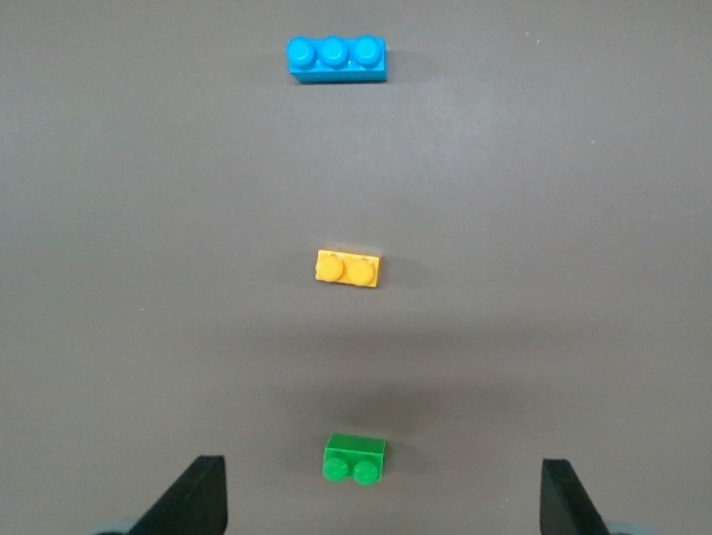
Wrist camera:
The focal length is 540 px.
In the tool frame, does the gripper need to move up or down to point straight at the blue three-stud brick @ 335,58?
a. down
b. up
b. up
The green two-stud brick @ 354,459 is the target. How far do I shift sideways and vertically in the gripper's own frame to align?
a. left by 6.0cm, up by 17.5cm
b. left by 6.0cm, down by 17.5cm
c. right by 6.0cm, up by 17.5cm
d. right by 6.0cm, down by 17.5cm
b. left by 6.0cm, down by 17.5cm
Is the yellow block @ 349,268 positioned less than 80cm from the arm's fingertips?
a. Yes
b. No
a. Yes
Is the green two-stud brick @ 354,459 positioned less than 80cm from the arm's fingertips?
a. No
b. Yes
b. Yes
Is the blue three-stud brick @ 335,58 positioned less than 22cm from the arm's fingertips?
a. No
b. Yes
a. No
